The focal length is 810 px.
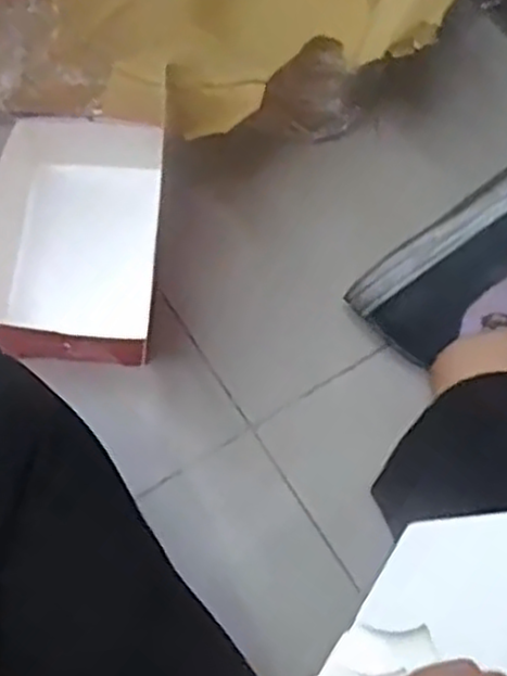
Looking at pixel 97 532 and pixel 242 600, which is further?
pixel 242 600

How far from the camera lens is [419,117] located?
678 millimetres

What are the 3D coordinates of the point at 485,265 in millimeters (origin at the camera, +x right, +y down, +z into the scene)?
(164, -52, 576)

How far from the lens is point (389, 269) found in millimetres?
564

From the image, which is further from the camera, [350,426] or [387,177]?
[387,177]

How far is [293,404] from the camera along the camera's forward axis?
592mm

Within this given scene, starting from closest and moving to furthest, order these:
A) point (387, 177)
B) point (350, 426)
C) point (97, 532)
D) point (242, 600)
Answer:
point (97, 532)
point (242, 600)
point (350, 426)
point (387, 177)

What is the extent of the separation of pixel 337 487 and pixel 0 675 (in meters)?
0.24

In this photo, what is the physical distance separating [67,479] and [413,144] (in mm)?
406

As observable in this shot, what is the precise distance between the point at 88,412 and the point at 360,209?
0.28m

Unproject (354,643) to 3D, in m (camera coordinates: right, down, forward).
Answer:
(0.044, 0.133, 0.361)

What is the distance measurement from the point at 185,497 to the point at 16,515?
0.15 meters

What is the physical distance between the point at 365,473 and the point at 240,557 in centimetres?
10.3

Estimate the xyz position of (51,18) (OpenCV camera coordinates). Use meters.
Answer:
(-0.154, -0.244, 0.598)

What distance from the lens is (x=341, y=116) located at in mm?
658

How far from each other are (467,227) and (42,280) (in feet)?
1.02

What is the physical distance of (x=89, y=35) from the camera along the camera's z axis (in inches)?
24.03

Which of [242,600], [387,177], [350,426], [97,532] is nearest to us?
[97,532]

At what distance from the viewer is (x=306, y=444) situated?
580 millimetres

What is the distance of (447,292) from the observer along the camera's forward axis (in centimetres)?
57.8

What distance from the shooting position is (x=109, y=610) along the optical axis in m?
0.46

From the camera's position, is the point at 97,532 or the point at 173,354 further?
the point at 173,354

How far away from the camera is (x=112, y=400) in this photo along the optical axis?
1.832ft
